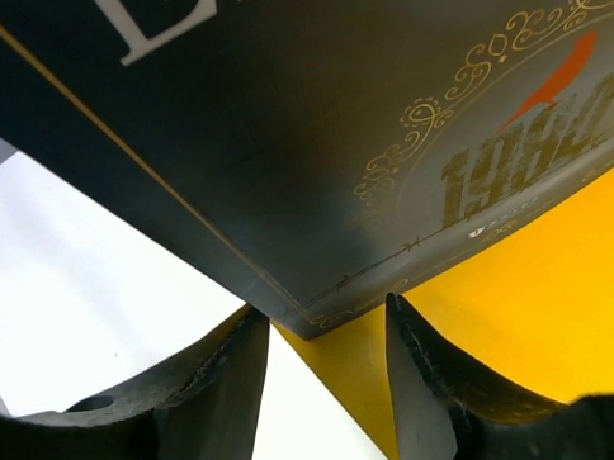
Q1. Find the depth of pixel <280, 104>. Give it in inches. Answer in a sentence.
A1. Measured from the camera, pixel <280, 104> is 2.6 in away.

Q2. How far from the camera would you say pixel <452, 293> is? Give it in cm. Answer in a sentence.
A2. Pixel <452, 293> is at a depth of 17.6 cm.

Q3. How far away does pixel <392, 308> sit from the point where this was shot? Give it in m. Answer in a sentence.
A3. From the lens, pixel <392, 308> is about 0.125 m away.

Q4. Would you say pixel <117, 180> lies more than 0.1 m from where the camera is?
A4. no

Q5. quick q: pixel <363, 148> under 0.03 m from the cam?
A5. no

